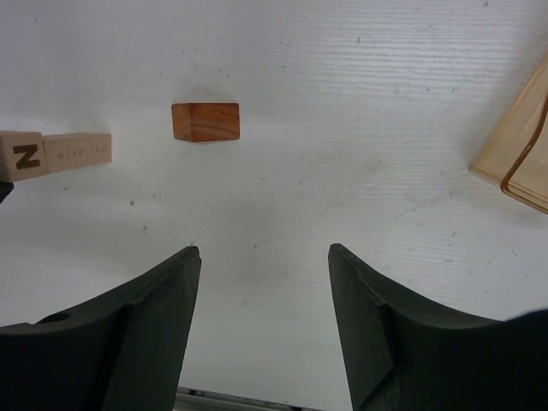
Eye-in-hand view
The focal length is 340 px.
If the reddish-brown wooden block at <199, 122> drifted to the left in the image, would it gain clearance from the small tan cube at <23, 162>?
no

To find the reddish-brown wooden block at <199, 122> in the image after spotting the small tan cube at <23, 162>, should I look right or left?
right

